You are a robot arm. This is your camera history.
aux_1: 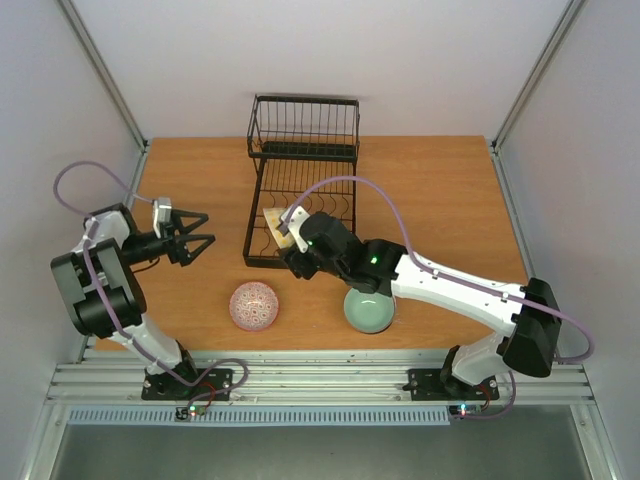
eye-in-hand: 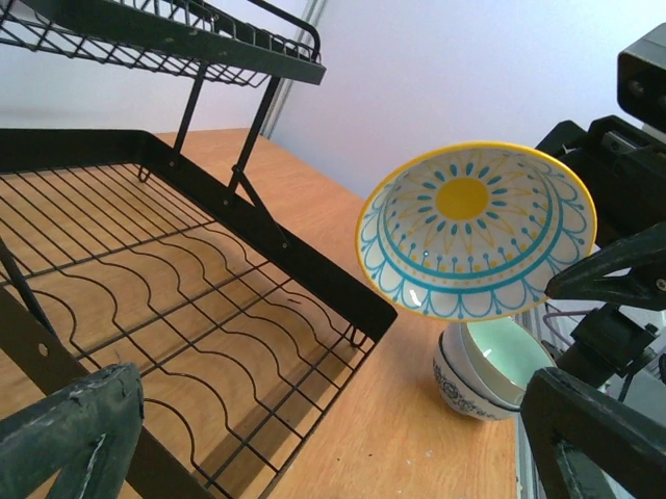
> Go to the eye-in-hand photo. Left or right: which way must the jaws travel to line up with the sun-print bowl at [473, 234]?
right
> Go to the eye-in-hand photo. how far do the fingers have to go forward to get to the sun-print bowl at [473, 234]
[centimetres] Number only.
16.3
